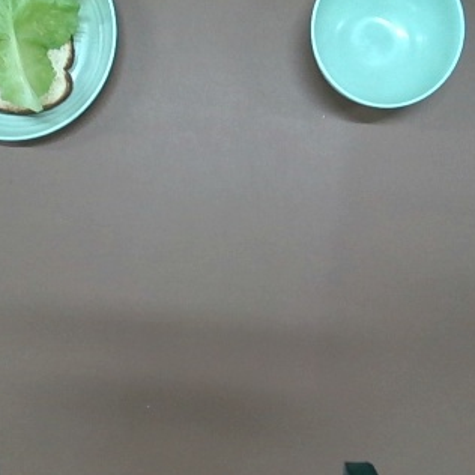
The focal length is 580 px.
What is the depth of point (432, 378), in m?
0.585
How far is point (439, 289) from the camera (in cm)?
57.7
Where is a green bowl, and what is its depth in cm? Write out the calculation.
Location: (387, 15)
Opposite edges: (311, 28), (463, 28)
Size in the image = 463 - 311 = 152 px
Real size ≈ 13.4 cm
Distance from the camera = focal length × real size / size in the image = 580 × 13.4 / 152 = 51.1 cm
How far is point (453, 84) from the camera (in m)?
0.560
